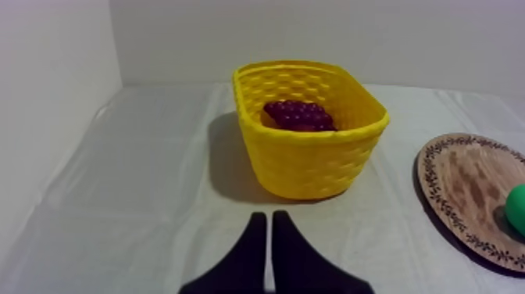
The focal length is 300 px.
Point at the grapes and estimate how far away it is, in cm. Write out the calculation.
Location: (298, 116)
Edge pixels: (268, 115), (331, 115)
Size in the image = 331 − 268 = 63 px
True size ≈ 10.8 cm
Distance = focal length × true size / size in the image = 300 × 10.8 / 63 = 51.4 cm
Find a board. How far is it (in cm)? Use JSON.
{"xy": [469, 195], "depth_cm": 38.4}
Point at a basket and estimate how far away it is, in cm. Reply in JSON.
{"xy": [312, 160], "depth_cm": 34.9}
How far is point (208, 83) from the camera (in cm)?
72.4
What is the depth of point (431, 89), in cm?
69.3
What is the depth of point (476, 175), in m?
0.420
